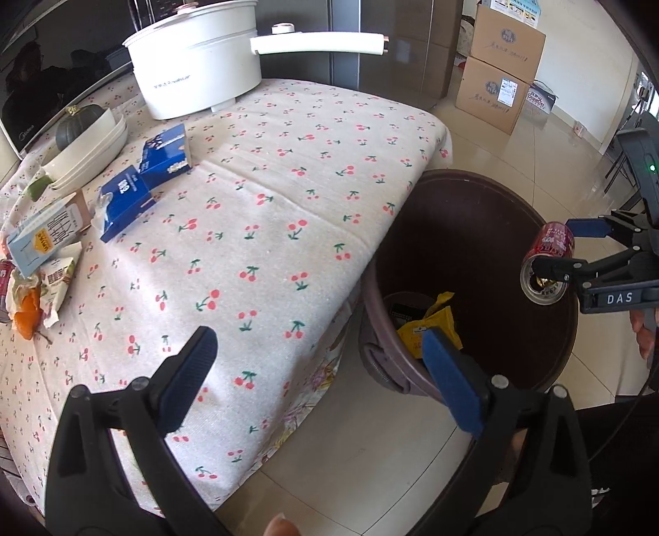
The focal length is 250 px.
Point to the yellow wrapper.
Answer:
(431, 322)

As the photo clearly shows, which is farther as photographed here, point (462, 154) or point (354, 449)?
point (462, 154)

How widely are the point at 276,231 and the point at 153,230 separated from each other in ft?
0.380

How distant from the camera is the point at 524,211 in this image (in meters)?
0.233

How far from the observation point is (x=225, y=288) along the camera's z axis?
15.2 centimetres

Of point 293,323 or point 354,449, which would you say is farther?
point 354,449

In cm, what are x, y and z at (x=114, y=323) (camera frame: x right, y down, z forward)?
(-16.3, 5.1, 14.8)

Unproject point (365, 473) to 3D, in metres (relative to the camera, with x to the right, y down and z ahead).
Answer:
(0.081, 0.369, 0.314)

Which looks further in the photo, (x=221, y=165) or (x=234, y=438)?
(x=221, y=165)

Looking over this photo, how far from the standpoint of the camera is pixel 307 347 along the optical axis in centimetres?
14.0

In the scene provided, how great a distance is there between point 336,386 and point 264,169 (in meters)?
0.362

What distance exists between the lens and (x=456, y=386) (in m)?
0.072

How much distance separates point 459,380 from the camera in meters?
0.071

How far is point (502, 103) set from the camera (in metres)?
0.769

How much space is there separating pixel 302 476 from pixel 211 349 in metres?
0.397

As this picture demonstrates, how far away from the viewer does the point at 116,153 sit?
0.894 feet

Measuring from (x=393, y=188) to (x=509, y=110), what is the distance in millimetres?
1189

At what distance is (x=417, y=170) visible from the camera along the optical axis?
0.216 m
